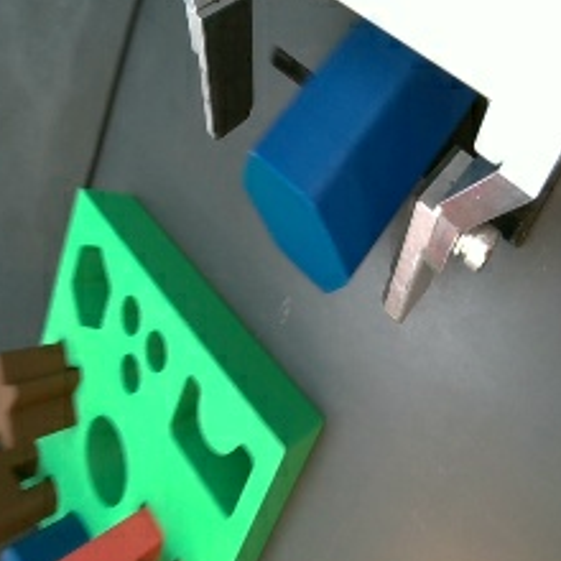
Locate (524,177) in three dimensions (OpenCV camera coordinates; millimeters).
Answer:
(55, -18, 89)

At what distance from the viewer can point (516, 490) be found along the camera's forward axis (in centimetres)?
20.3

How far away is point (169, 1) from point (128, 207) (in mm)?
133

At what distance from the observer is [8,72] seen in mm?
340

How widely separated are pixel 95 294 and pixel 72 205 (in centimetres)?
9.2

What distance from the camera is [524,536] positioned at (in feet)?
0.660

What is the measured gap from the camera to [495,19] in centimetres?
6.4

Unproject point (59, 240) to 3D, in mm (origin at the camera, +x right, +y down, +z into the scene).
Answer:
(-222, -30, 399)

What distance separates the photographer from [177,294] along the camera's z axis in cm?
27.8

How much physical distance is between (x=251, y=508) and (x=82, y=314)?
0.190 meters

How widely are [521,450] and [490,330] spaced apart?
47 mm

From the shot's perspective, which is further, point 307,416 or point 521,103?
point 307,416

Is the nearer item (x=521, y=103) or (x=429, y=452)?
(x=521, y=103)

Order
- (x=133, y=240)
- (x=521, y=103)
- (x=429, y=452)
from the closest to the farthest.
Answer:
(x=521, y=103)
(x=429, y=452)
(x=133, y=240)

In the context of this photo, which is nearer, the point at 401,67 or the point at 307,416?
the point at 401,67

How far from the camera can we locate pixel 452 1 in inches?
2.70

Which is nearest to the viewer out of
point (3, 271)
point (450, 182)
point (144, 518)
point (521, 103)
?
point (521, 103)

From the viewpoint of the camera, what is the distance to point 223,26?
14.6 cm

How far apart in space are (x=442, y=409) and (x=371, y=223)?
0.423ft

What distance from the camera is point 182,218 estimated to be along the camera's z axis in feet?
1.067

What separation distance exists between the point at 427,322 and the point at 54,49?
0.344 metres

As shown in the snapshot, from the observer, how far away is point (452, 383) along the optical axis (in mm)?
218

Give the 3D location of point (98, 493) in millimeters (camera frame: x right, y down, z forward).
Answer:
(-145, 127, 316)
